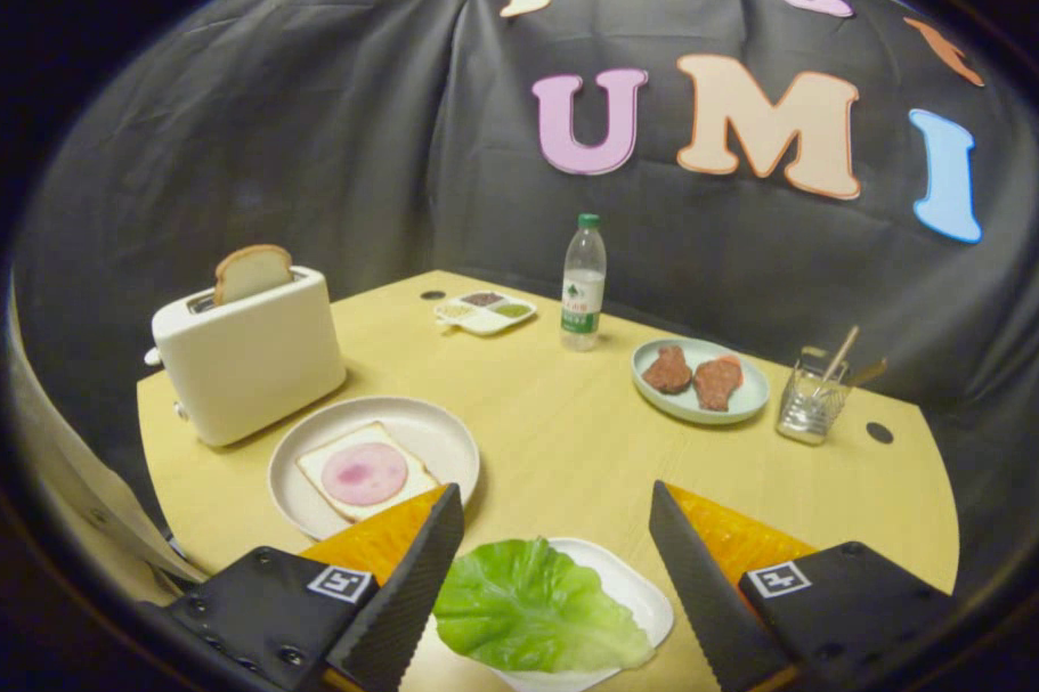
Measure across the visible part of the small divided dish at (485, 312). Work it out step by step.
Actual span ≈ 18.5 cm
Opposite edges: (433, 313), (535, 313)
Span in the image = 535 - 433 = 102 px
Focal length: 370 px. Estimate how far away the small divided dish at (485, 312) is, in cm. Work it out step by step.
Distance = focal length × actual span / span in the image = 370 × 18.5 / 102 = 67.1 cm
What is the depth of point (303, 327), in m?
0.345
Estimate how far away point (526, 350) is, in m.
0.586
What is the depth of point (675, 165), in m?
0.659
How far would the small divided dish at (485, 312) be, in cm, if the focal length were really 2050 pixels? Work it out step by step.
Distance = focal length × actual span / span in the image = 2050 × 18.5 / 102 = 371.8 cm
